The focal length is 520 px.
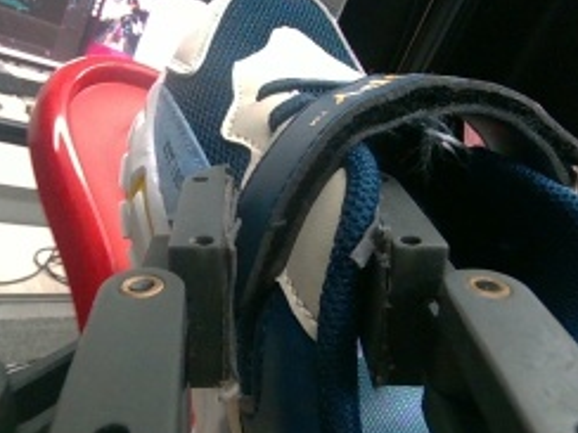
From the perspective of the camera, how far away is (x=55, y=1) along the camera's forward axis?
1450mm

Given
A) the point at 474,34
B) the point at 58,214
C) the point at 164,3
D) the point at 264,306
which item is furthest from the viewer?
the point at 164,3

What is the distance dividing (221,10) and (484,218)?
10.6 cm

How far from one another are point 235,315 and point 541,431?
5.4 centimetres

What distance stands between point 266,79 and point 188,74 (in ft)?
0.094

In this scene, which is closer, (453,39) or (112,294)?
(112,294)

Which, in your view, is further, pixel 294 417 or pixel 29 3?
pixel 29 3

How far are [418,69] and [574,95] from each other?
0.383 meters

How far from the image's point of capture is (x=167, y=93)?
16.1 centimetres

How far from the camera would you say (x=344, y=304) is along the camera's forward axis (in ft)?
0.291

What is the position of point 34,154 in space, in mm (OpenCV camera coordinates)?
(-110, -27, 215)

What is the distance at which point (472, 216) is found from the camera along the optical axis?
124 mm

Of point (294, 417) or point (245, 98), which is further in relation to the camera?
point (245, 98)

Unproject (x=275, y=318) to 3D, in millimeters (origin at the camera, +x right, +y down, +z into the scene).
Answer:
(-3, 19, 94)

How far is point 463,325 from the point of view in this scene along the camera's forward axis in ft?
0.229

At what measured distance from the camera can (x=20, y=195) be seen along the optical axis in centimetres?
163.8

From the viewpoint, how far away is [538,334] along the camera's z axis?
0.066m

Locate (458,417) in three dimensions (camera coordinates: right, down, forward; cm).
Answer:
(2.4, 2.9, 7.6)

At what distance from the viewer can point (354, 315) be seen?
9.0cm

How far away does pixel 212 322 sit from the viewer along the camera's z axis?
85 millimetres

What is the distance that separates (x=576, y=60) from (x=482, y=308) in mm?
1439

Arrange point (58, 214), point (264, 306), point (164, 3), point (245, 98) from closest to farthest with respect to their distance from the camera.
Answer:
point (264, 306) → point (245, 98) → point (58, 214) → point (164, 3)

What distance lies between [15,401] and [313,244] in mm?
53
